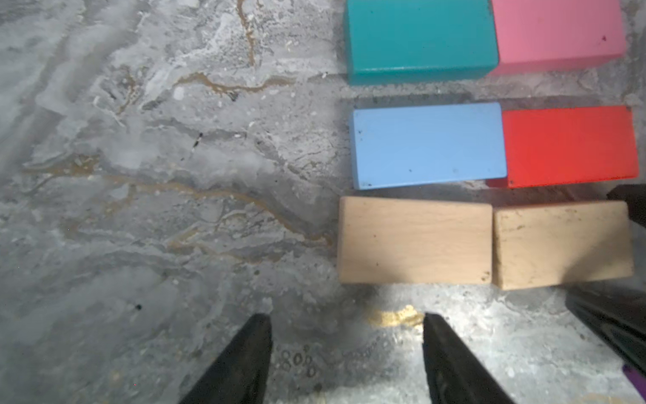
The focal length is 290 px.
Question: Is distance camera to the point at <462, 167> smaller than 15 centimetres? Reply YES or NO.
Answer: YES

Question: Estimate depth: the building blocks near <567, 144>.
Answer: Estimated at 10.6 centimetres.

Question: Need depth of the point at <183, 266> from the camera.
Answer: Maybe 11.9 centimetres.

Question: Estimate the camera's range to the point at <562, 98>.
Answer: Close to 12.0 centimetres.

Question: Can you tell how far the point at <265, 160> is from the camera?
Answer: About 11.8 centimetres.

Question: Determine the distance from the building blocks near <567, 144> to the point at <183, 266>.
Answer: It comes to 16.1 centimetres.

